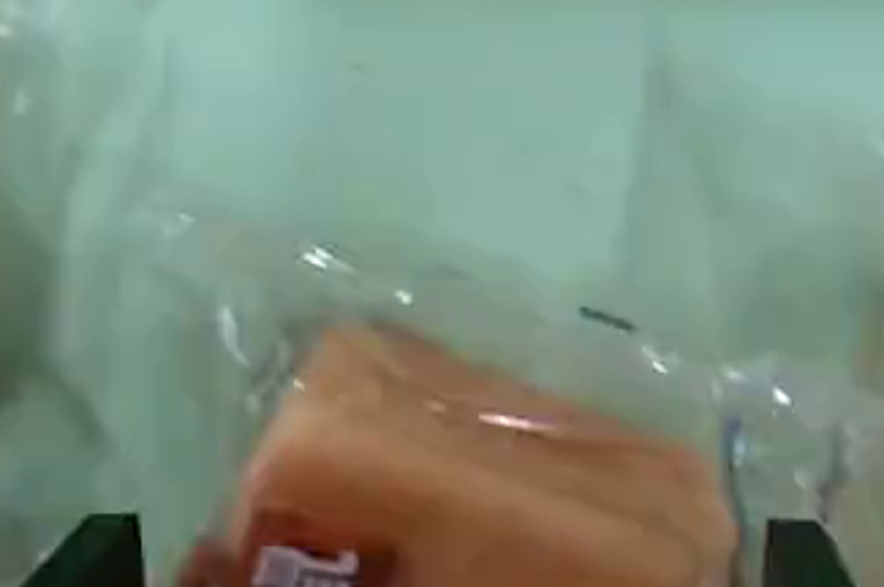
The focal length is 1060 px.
> Tell me which way, left or right, the TCP should go for the green tray at (368, 66). Tell me briefly.
Left, that's it.
> Teleop check — nudging the hand 1 cm forward, would it still be short of the green tray at (368, 66)? (Y/N)
Y
> In the wrist cam, what up/down offset separates the end effector's pointing axis from the green tray at (368, 66)? (Unit: cm) Tell me briefly.
6.8 cm up in the wrist view.
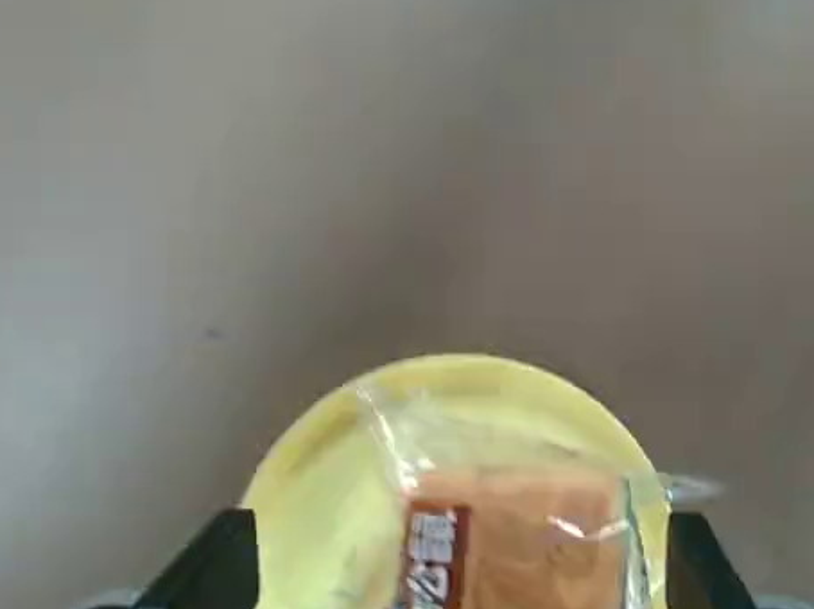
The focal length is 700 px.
> Tell me which way, left or right, the TCP should go for the yellow plate at (318, 497). Tell me briefly.
Left, that's it.
> Teleop check — nudging the hand 30 cm forward, would it still be short of the yellow plate at (318, 497)? (Y/N)
N
